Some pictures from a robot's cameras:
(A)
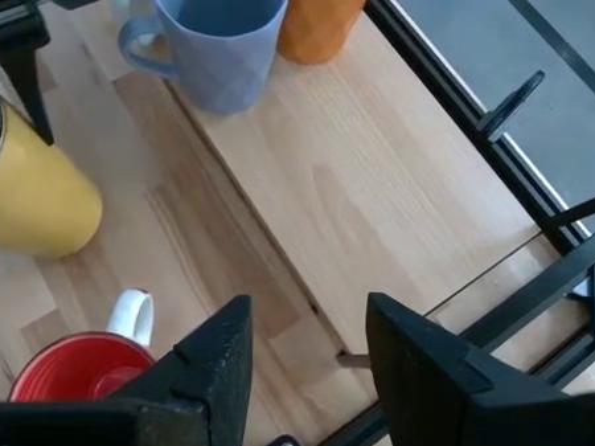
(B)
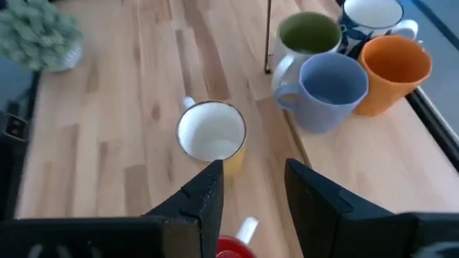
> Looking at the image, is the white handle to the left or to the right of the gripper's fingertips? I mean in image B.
right
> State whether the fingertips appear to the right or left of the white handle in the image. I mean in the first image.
right
